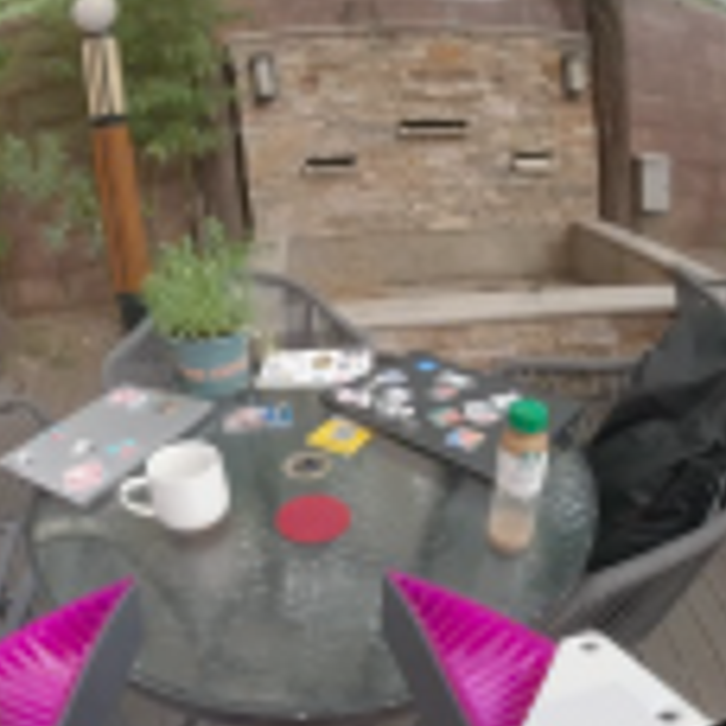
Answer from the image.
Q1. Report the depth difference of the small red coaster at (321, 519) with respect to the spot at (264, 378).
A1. -0.37 m

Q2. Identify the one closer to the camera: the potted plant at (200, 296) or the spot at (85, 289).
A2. the potted plant at (200, 296)

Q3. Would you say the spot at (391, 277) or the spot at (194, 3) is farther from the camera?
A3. the spot at (391, 277)

